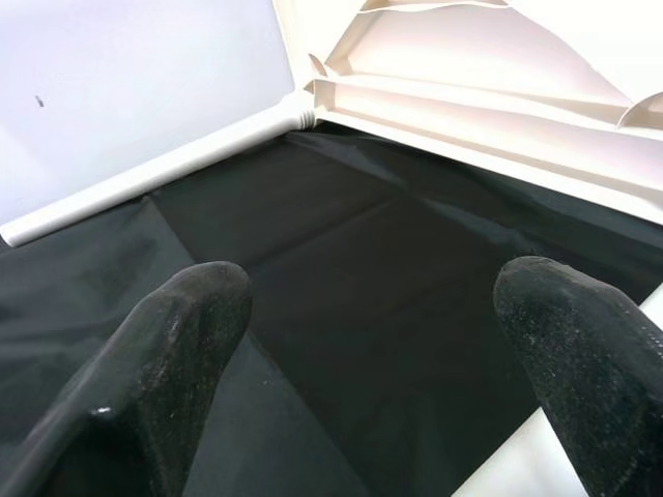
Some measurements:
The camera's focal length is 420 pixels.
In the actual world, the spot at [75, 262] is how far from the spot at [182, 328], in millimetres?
420 millimetres.
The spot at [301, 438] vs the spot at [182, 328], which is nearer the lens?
The spot at [182, 328].
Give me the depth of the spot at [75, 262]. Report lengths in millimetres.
415 millimetres.
